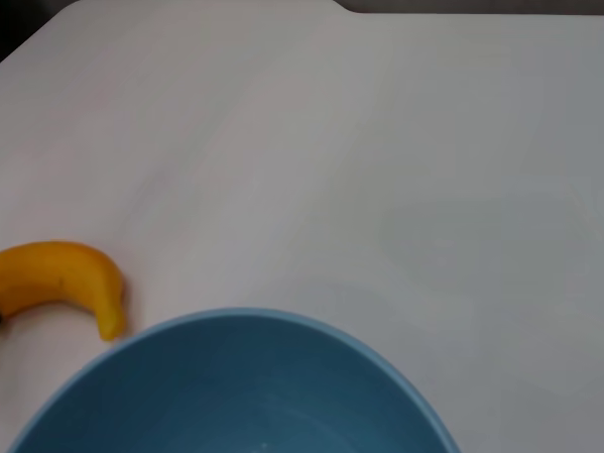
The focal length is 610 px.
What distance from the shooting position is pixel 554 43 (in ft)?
1.369

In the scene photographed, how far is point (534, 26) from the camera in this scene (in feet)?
1.438

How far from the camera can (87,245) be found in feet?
1.310

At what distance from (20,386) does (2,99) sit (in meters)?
0.405

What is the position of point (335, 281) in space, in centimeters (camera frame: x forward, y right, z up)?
(33.7, 1.8, -3.1)

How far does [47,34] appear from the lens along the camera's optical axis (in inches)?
29.38

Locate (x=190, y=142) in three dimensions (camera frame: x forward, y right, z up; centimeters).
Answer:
(48.4, -8.8, 6.6)

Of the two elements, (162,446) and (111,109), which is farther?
(111,109)

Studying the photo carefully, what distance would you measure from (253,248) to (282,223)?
2.5 centimetres

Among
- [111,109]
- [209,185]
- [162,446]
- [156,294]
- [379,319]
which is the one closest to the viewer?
[162,446]

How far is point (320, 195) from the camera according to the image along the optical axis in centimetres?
39.1

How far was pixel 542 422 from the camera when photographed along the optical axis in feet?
0.823

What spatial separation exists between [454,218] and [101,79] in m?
0.418

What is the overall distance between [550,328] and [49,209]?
1.231 feet

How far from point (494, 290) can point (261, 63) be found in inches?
12.53

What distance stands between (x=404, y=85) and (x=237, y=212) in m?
0.154

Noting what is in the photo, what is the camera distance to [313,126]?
0.445 m

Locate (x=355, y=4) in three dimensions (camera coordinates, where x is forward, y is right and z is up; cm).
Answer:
(56.8, 5.0, 20.6)

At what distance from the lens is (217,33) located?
0.599 meters

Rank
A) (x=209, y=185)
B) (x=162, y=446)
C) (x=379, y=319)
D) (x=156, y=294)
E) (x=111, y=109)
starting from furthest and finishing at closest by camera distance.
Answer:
(x=111, y=109) > (x=209, y=185) > (x=156, y=294) > (x=379, y=319) > (x=162, y=446)

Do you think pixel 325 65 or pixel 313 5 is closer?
pixel 325 65

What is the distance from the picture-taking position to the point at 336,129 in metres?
0.433

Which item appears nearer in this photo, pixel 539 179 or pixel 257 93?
pixel 539 179
